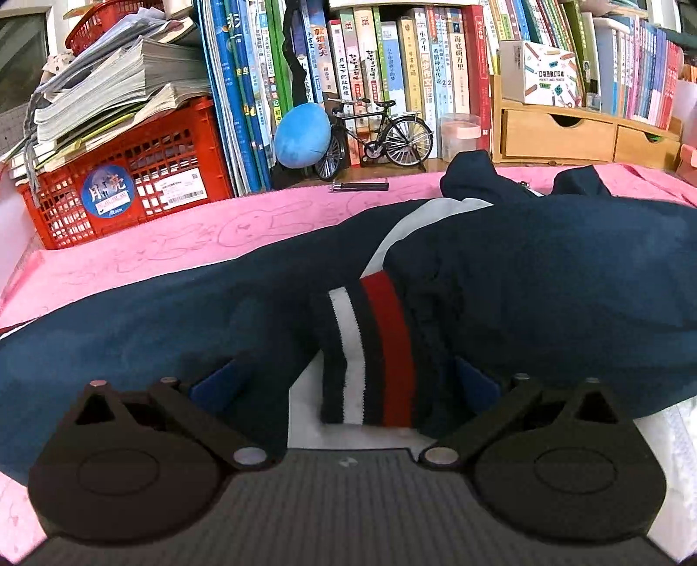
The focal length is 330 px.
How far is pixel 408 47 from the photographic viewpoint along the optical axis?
33.8cm

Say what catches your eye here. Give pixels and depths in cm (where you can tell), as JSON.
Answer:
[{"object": "blue plush ball", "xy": [301, 135], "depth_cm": 32.1}, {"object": "pink cloth", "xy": [174, 244], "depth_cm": 29.8}, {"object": "red crate", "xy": [126, 183], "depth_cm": 33.8}, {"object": "model bicycle", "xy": [375, 135], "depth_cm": 38.1}, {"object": "navy jacket", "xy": [545, 270]}]

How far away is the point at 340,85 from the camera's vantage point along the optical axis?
1.140ft

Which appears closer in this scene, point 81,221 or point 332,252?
point 332,252

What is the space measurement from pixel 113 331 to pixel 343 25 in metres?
0.40

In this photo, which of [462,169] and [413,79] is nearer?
[462,169]

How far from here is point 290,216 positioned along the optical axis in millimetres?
314

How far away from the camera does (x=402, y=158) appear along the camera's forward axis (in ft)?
1.26

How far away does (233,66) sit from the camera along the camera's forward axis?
297mm

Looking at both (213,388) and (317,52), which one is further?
(317,52)

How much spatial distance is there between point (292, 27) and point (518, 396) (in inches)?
16.09

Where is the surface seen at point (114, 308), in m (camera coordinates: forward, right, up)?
(0.172, -0.153, -0.017)

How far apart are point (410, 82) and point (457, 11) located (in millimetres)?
128

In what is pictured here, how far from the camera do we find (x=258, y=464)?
0.186ft

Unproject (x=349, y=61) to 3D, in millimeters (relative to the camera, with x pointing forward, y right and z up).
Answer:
(337, 1, 273)

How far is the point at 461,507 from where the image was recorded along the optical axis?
0.144ft

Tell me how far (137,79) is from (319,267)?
268mm

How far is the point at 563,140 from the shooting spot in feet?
1.20
